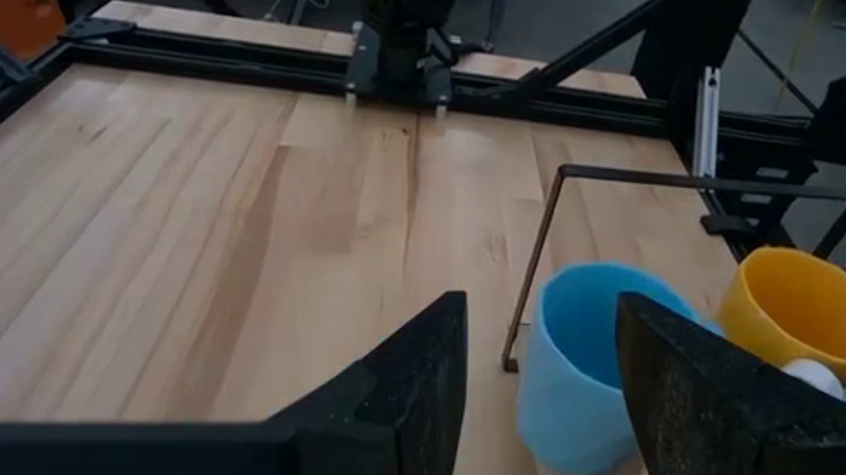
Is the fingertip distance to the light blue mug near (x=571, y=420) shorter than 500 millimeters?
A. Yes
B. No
A. Yes

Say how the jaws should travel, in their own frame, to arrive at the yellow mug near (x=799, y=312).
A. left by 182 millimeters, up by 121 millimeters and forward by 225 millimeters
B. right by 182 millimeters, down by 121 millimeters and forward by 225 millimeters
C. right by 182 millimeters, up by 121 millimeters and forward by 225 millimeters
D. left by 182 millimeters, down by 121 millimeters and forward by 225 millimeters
B. right by 182 millimeters, down by 121 millimeters and forward by 225 millimeters

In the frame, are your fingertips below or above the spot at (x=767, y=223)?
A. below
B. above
A. below

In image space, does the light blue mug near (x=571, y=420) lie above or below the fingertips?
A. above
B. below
B. below

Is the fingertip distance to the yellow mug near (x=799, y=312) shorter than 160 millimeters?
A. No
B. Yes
A. No

